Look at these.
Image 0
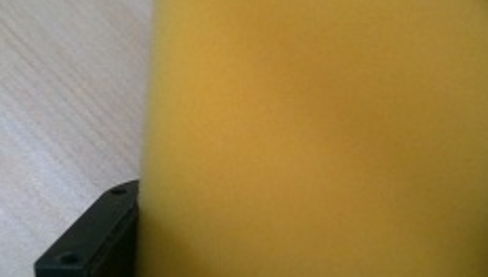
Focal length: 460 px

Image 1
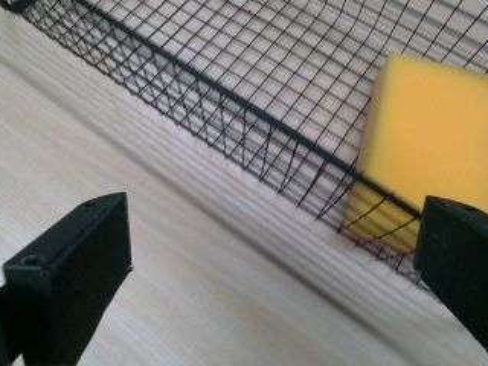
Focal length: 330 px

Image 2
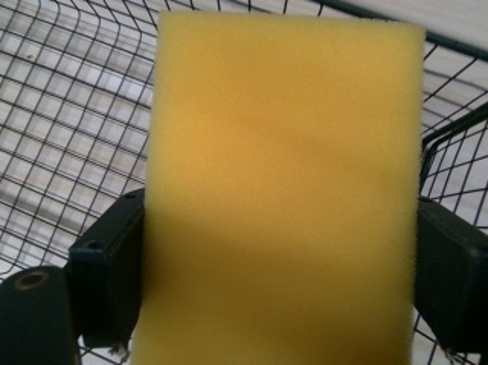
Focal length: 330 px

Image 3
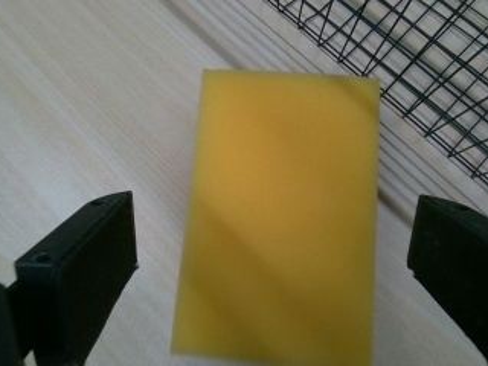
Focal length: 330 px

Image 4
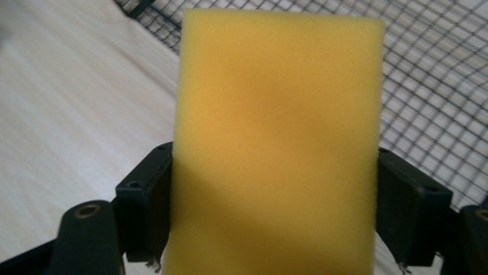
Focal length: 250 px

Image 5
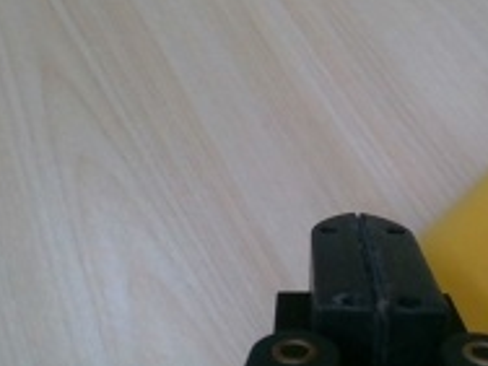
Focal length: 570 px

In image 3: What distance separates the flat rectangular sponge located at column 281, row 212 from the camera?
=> The distance from the camera to the flat rectangular sponge located at column 281, row 212 is 11.8 centimetres.
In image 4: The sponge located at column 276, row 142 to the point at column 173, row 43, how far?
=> Measured point to point, the sponge located at column 276, row 142 and the point at column 173, row 43 are 21.3 centimetres apart.
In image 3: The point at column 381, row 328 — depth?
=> From the lens, the point at column 381, row 328 is about 14.0 centimetres away.
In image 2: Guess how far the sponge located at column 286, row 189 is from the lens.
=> The image puts the sponge located at column 286, row 189 at a depth of 7.9 centimetres.
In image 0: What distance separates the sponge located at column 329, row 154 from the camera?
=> The image puts the sponge located at column 329, row 154 at a depth of 8.1 centimetres.
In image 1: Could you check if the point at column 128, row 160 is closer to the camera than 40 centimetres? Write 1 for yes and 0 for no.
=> 1
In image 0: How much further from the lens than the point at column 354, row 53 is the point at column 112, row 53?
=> The distance from the camera to the point at column 112, row 53 exceeds that to the point at column 354, row 53 by 4.1 centimetres.
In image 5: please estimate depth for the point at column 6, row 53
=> Looking through the camera, the point at column 6, row 53 is about 21.1 centimetres away.
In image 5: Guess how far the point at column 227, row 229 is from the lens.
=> The camera sees the point at column 227, row 229 at a depth of 15.9 centimetres.
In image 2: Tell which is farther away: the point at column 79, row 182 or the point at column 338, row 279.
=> Of the point at column 79, row 182 and the point at column 338, row 279, the more distant from the viewpoint is the point at column 79, row 182.
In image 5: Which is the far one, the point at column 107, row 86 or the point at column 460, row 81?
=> From the camera's viewpoint, the farther of the point at column 107, row 86 and the point at column 460, row 81 is the point at column 107, row 86.
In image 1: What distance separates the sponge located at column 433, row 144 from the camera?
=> Relative to the camera, the sponge located at column 433, row 144 sits at a depth of 17.6 centimetres.
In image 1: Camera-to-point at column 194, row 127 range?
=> The scene depth at the point at column 194, row 127 is 21.5 centimetres.
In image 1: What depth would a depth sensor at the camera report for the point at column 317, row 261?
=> The camera is separated from the point at column 317, row 261 by 18.7 centimetres.
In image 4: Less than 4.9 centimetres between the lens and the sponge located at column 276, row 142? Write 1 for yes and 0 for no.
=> 0
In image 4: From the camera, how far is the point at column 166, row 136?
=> The camera is separated from the point at column 166, row 136 by 23.1 centimetres.
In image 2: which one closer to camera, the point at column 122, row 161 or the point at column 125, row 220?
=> Of the two, the point at column 122, row 161 and the point at column 125, row 220, the one nearest the camera is the point at column 125, row 220.
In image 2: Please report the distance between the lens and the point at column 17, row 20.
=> The z-distance from the camera to the point at column 17, row 20 is 19.3 centimetres.
